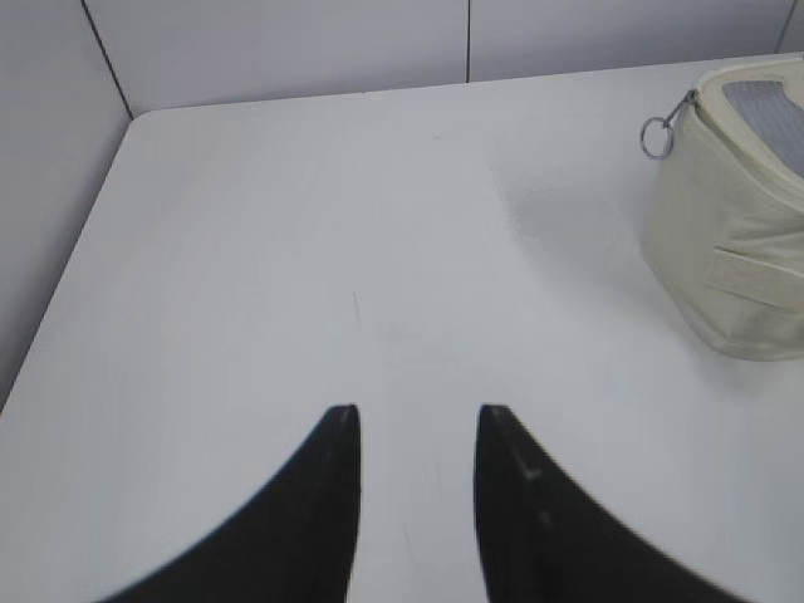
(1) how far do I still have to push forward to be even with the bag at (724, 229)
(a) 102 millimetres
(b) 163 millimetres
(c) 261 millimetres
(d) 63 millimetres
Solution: (c)
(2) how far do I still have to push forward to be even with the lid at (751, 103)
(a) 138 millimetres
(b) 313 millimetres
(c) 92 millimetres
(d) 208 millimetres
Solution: (b)
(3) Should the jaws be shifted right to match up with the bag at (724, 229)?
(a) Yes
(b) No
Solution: (a)
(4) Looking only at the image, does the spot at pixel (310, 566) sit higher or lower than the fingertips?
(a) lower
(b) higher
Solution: (a)
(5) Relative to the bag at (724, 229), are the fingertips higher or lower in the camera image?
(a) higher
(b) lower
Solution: (b)
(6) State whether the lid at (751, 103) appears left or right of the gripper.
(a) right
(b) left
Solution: (a)
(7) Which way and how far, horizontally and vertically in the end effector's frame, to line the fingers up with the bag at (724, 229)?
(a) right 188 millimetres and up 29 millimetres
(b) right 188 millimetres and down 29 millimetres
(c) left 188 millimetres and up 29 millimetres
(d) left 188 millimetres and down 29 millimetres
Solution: (b)
